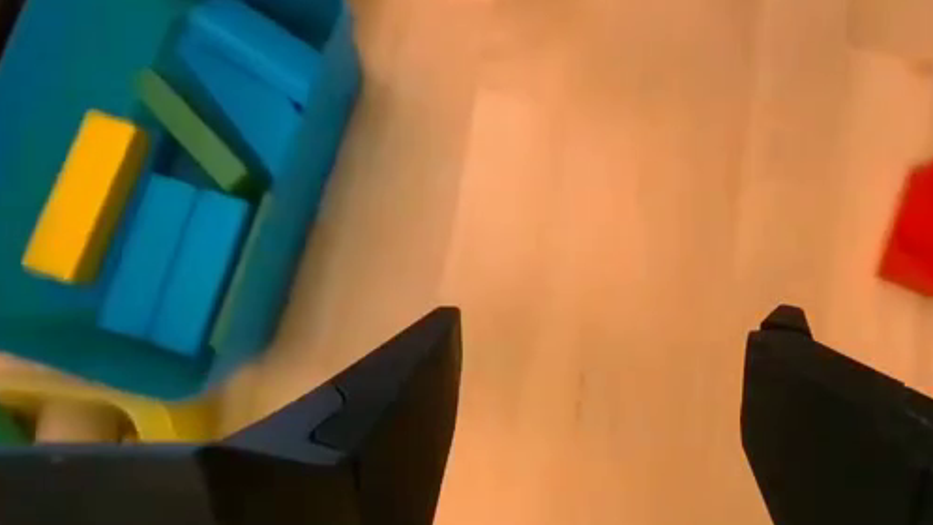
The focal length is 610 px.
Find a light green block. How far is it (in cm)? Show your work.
Pixel: (225, 169)
Edge pixels: (141, 76), (249, 193)
Span in pixels = sqrt((249 - 141)^2 + (193 - 76)^2) = 159 px
True span ≈ 7.6 cm
Distance from the camera = focal length * true span / span in pixels = 610 * 7.6 / 159 = 29.2 cm
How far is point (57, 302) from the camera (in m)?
0.27
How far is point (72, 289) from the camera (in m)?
0.28
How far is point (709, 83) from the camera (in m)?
0.31
